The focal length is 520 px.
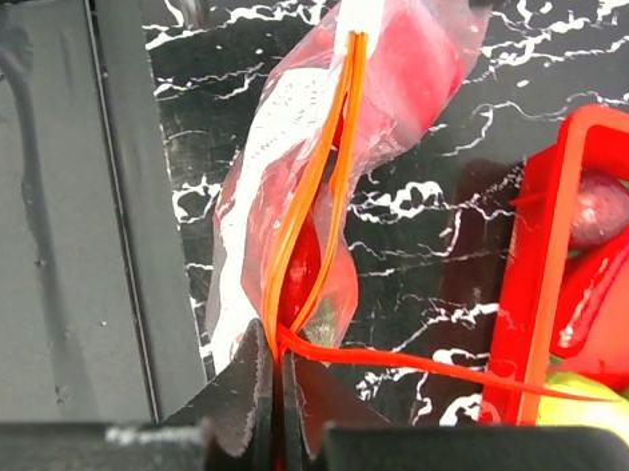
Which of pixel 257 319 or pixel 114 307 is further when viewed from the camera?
pixel 114 307

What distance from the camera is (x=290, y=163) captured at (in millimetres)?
140

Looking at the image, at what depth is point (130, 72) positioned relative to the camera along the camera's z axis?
379 mm

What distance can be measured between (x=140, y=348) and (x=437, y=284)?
8.90 inches

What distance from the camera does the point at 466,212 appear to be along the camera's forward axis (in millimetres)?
418

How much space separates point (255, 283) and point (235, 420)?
0.058m

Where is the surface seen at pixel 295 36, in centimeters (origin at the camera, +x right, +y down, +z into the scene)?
(-1.5, -15.1, 40.5)

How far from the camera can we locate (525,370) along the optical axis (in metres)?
0.333

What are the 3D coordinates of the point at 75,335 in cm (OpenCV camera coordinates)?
(-16.6, 6.9, 34.9)

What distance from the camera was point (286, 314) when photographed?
119 mm

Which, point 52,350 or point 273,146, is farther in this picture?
point 52,350

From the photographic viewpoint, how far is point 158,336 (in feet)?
1.199

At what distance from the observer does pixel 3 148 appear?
351 mm

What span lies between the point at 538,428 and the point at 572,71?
0.483m

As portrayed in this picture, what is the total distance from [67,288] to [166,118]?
0.141 meters

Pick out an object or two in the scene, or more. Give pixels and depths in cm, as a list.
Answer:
- small white clip (362, 10): 12.2 cm
- zipper (333, 136): 12.5 cm

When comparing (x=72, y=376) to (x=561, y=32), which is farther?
(x=561, y=32)

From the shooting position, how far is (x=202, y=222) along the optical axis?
377 mm
